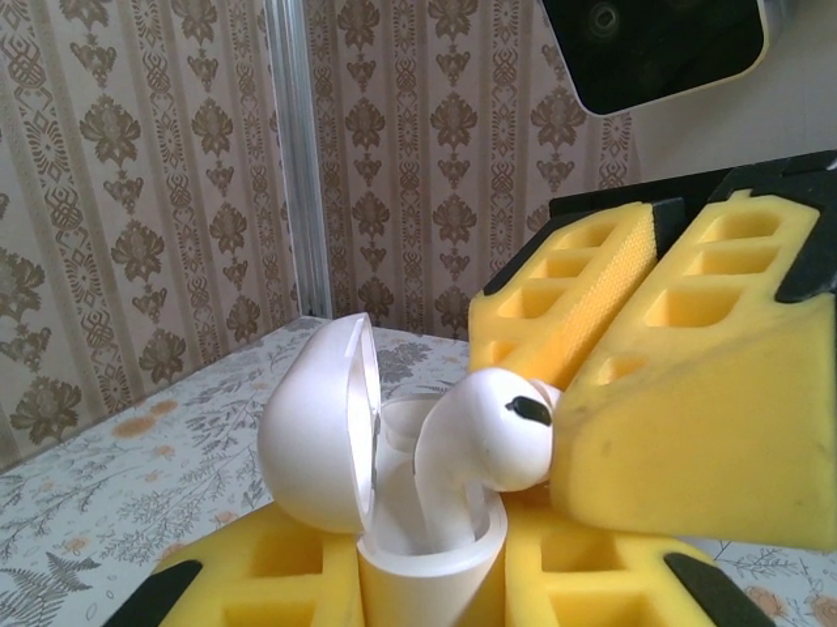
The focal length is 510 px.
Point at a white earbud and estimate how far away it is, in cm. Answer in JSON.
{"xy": [487, 434], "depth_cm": 6.2}
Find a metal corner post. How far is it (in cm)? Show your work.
Pixel: (283, 26)
Opposite edges: (282, 160), (316, 157)
Span in the image = √((316 − 282)² + (160 − 157)²) = 34 px
Real span ≈ 5.3 cm
Distance from the camera = focal length × real span ÷ span in the image = 510 × 5.3 ÷ 34 = 79.5 cm
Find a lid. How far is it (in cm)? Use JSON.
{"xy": [318, 427], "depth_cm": 6.6}
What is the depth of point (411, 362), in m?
0.660
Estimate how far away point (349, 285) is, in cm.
86.4
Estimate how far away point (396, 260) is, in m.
0.805
